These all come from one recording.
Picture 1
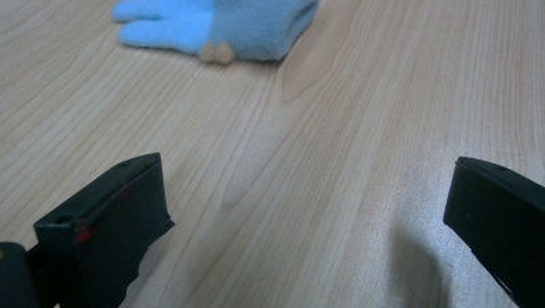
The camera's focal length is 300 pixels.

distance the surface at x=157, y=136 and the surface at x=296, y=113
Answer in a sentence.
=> Between the surface at x=157, y=136 and the surface at x=296, y=113, the distance is 66 mm.
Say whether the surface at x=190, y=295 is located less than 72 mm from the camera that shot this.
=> No.
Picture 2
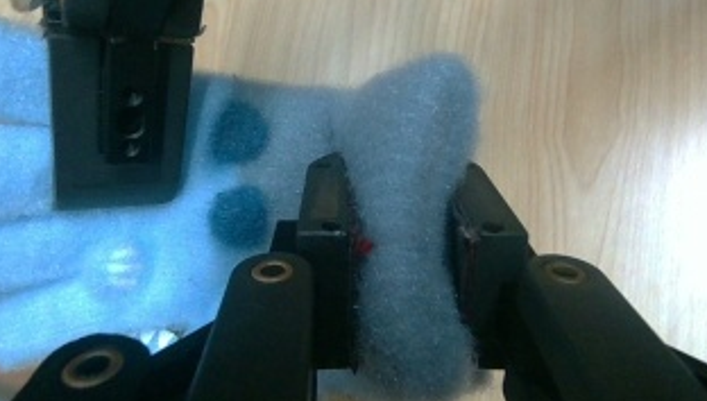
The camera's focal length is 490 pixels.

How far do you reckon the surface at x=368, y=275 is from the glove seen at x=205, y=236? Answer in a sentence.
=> The distance separating the surface at x=368, y=275 and the glove seen at x=205, y=236 is roughly 41 mm.
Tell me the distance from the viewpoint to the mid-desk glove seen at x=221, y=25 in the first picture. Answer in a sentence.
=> The mid-desk glove seen at x=221, y=25 in the first picture has a depth from the camera of 160 mm.
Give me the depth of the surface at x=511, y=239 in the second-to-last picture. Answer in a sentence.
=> The distance between the lens and the surface at x=511, y=239 in the second-to-last picture is 66 mm.
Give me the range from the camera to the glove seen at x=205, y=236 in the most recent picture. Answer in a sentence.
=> The distance between the lens and the glove seen at x=205, y=236 in the most recent picture is 104 mm.
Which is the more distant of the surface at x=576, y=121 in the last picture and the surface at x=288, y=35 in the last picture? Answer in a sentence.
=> Of the surface at x=576, y=121 in the last picture and the surface at x=288, y=35 in the last picture, the one farther from the camera is the surface at x=288, y=35 in the last picture.
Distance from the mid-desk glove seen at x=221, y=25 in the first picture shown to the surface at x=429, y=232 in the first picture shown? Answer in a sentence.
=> The straight-line distance between the surface at x=429, y=232 in the first picture shown and the mid-desk glove seen at x=221, y=25 in the first picture shown is 141 mm.
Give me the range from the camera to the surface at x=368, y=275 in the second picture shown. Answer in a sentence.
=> The range from the camera to the surface at x=368, y=275 in the second picture shown is 81 mm.
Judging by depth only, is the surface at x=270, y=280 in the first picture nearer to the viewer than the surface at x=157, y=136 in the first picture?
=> Yes.
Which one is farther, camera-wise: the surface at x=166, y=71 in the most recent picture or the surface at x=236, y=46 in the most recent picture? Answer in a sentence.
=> For the surface at x=166, y=71 in the most recent picture versus the surface at x=236, y=46 in the most recent picture, the deeper object is the surface at x=236, y=46 in the most recent picture.
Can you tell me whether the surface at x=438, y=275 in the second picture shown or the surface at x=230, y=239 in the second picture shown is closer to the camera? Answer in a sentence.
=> Looking at the surface at x=438, y=275 in the second picture shown and the surface at x=230, y=239 in the second picture shown, the camera sits closer to the surface at x=438, y=275 in the second picture shown.
